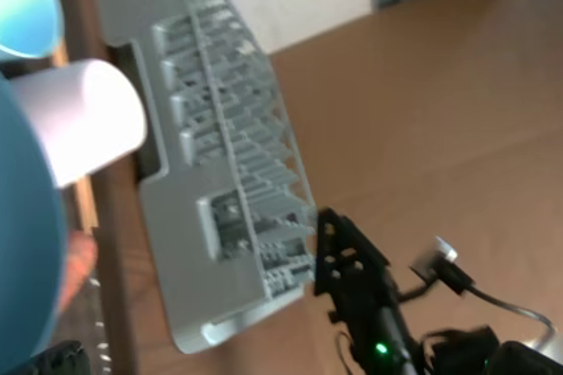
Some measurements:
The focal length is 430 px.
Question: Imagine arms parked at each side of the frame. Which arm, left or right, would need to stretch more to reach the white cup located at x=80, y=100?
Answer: right

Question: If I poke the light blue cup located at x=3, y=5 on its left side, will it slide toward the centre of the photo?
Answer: yes

